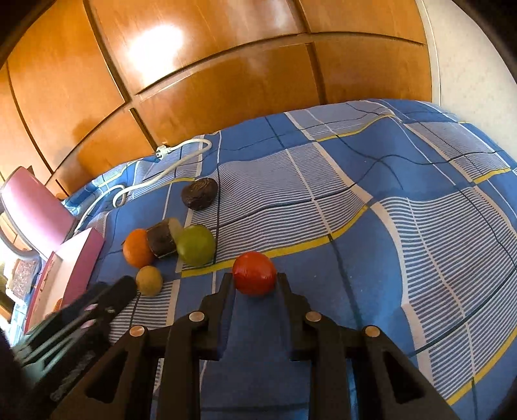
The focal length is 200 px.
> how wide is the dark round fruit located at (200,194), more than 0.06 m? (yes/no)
No
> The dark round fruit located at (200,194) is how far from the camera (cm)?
20.6 cm or so.
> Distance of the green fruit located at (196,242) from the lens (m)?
Looks like 0.147 m.
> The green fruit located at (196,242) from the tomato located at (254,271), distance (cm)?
approx 5.7 cm
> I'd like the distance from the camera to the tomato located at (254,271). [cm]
11.4 cm or so.
